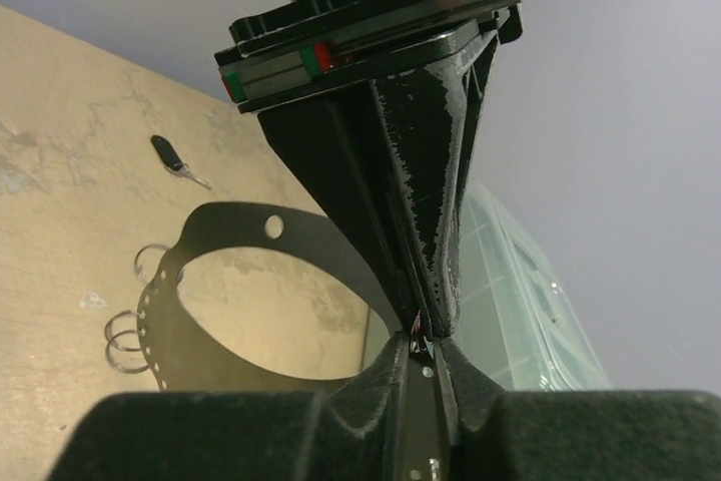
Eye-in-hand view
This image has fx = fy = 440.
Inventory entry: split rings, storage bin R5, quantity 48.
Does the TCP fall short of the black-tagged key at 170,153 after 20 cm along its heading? Yes.
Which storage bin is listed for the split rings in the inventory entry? The split rings are listed in storage bin R5.
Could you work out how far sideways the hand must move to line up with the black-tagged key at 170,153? Left by 27.3 cm.
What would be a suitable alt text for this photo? A gripper holds a worn black tool near a curved dark strip with holes, with a key and metal rings on a pale surface.
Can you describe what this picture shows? A scuffed black tool is held at the gripper's jaws, with a looped dark strip, thin rings and a tagged key on a tan surface, and a translucent greenish plastic item behind.
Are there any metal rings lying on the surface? Yes, there are some thin metal rings on the surface.
